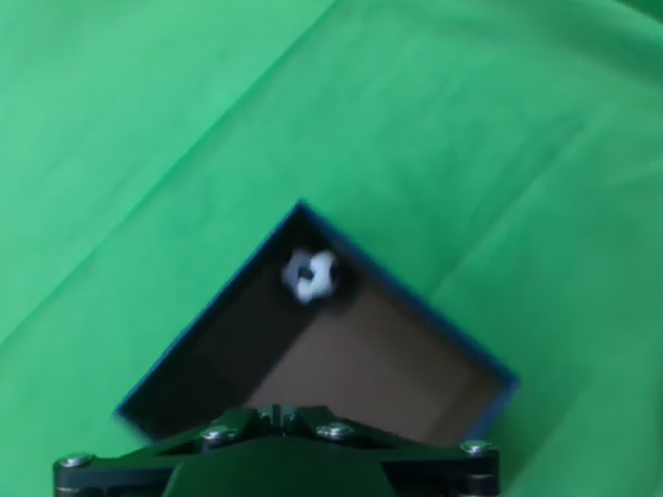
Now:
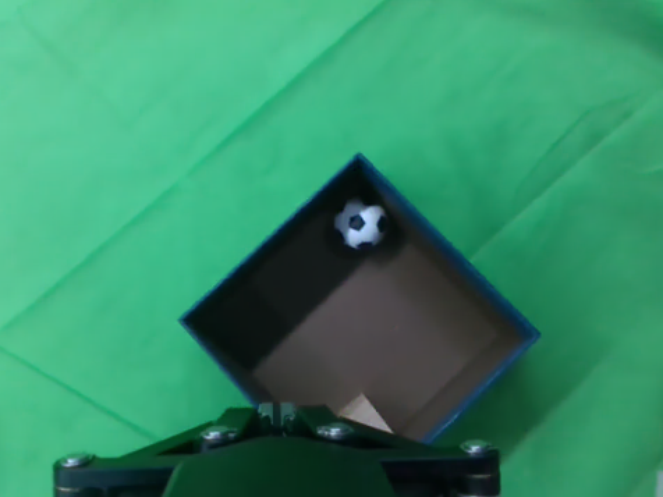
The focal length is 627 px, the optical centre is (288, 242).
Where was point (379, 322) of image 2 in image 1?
[342, 379]
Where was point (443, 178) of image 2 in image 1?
[395, 213]
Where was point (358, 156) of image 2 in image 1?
[301, 203]
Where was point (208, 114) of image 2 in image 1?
[128, 165]
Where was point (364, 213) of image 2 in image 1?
[313, 262]
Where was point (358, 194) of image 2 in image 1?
[305, 241]
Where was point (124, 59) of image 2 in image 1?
[26, 111]
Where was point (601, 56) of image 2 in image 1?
[544, 67]
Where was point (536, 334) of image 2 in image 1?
[516, 380]
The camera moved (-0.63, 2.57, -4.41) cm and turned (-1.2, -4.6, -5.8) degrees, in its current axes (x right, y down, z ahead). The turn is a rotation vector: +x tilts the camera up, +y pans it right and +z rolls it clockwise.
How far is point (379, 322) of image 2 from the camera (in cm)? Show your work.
Match in image 1: (342, 379)
Lens distortion: small
With the camera's turn undone = (342, 379) rotated by (1.2, 4.6, 5.8) degrees = (379, 374)
Shift in y = 374 - 322 = 52 px
Pixels from centre = 374 - 242 = 132 px
Depth = (focal length · move down - pixels from centre · move ahead) / shift = (627 · 2.57 - 132 · (-4.41)) / 52 = (1611.39 - (-582.12)) / 52 = 2193.51 / 52 = 42.2 cm
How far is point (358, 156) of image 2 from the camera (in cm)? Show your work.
Match in image 1: (301, 203)
Lens distortion: small
With the camera's turn undone = (301, 203) rotated by (1.2, 4.6, 5.8) degrees = (356, 194)
Shift in y = 194 - 156 = 38 px
Pixels from centre = 194 - 242 = -48 px
Depth = (focal length · move down - pixels from centre · move ahead) / shift = (627 · 2.57 - (-48) · (-4.41)) / 38 = (1611.39 - 211.68) / 38 = 1399.71 / 38 = 36.8 cm
